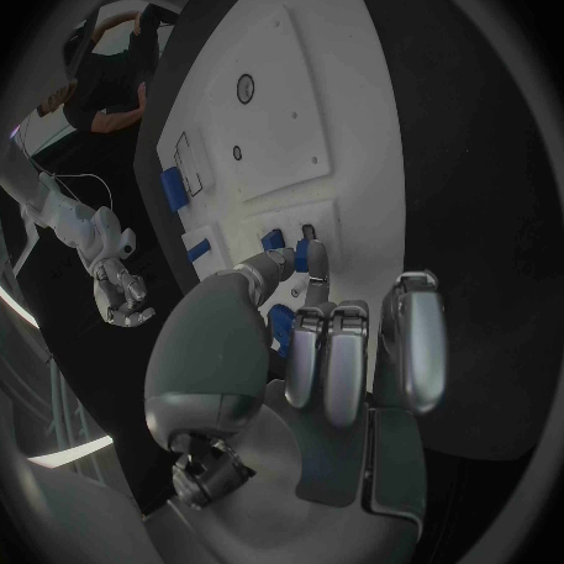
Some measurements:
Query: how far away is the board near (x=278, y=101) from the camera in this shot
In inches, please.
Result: 3.8 inches, roughly.
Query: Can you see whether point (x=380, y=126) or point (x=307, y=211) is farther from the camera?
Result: Looks like point (x=307, y=211).
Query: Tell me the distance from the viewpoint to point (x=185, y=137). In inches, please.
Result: The depth is 6.1 inches.
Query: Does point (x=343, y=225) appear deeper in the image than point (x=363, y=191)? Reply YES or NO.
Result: YES.
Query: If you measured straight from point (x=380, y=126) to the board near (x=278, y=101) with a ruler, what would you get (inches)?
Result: The distance is about 2.9 inches.
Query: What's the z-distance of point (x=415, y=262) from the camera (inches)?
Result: 3.8 inches.
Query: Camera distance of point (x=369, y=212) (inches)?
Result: Somewhere near 4.2 inches.
